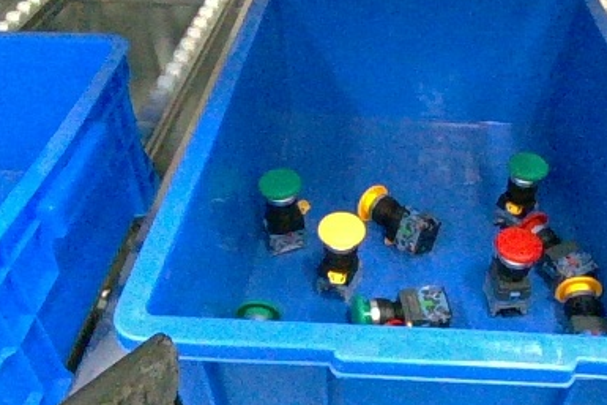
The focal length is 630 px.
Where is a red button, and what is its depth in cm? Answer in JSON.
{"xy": [519, 246], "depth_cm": 52.7}
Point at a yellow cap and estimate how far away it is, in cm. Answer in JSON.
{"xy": [339, 229], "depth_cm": 54.6}
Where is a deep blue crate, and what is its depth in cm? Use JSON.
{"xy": [399, 115], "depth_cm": 77.8}
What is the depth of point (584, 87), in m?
0.637
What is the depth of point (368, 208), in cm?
62.8
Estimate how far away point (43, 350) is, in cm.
43.2
